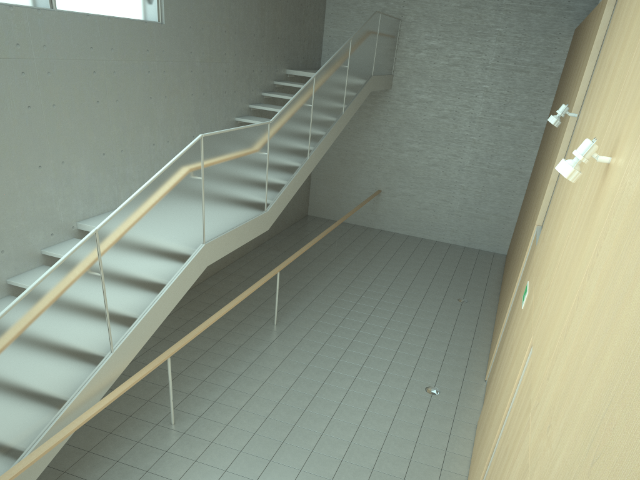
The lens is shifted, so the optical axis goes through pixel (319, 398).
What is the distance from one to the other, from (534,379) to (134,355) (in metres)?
3.41

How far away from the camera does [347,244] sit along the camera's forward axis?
11172 millimetres

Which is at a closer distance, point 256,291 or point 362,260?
point 256,291

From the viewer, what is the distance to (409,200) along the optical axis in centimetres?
1181

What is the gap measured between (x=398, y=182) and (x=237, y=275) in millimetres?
4846

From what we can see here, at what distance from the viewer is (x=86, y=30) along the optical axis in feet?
17.2

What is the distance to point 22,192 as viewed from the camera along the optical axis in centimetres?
503

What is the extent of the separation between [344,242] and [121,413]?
715 cm

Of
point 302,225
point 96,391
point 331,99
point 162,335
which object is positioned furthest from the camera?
point 302,225

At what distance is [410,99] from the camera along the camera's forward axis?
1081 centimetres

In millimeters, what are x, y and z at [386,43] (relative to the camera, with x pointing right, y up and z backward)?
(1217, 6497, -9704)

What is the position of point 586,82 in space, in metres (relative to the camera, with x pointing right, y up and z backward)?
(2.55, 3.03, -5.09)

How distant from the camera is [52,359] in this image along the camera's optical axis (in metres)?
3.82

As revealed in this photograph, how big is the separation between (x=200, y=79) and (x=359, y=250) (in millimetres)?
4598

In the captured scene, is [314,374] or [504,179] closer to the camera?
[314,374]

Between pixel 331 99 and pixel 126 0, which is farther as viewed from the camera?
pixel 331 99

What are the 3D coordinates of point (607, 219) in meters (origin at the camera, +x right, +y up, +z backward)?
(1.15, 0.72, -2.13)

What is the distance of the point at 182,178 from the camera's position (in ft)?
15.6

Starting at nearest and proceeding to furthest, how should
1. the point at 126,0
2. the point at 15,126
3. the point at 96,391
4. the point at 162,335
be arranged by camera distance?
the point at 96,391
the point at 15,126
the point at 126,0
the point at 162,335

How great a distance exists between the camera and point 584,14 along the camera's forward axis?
928cm

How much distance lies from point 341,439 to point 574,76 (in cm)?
507

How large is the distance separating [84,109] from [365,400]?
4.30m

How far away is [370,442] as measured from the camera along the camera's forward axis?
5.65 m
